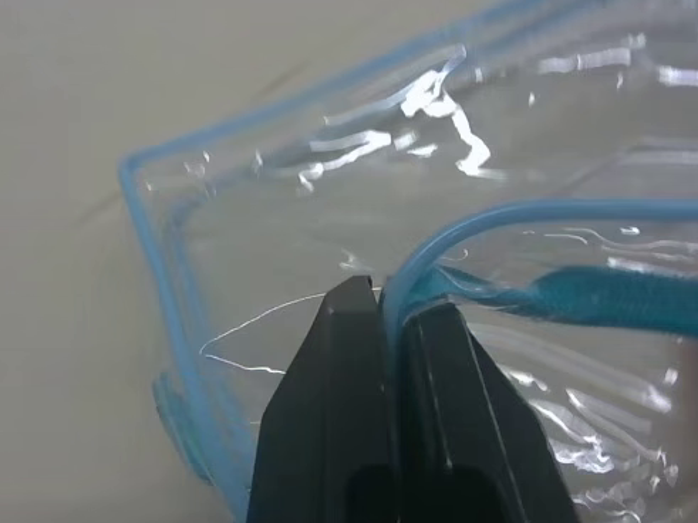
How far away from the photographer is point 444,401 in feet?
0.215

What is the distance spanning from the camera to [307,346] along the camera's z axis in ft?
0.239

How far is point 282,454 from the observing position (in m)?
0.062

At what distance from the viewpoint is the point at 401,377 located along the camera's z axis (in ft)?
0.242

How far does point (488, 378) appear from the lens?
0.069 m

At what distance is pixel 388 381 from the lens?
6.9cm

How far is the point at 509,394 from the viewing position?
0.223ft
